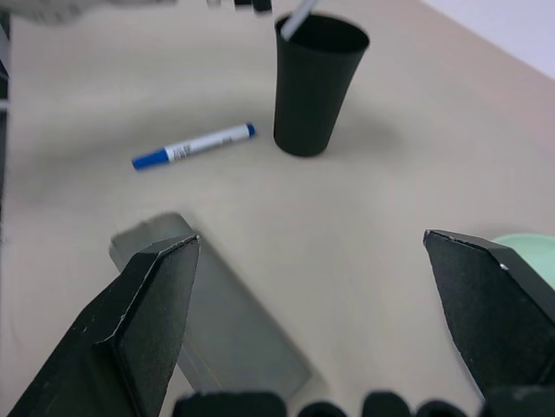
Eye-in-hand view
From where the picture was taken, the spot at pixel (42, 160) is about 318 millimetres away.
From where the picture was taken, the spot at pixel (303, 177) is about 332 millimetres away.
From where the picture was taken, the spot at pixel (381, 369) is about 223 millimetres away.
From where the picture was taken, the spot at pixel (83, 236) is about 268 millimetres away.
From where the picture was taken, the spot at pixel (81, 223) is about 276 millimetres away.
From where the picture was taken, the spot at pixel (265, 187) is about 319 millimetres away.
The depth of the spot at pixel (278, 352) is 213 millimetres.
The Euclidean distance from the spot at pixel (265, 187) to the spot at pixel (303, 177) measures 40 millimetres.
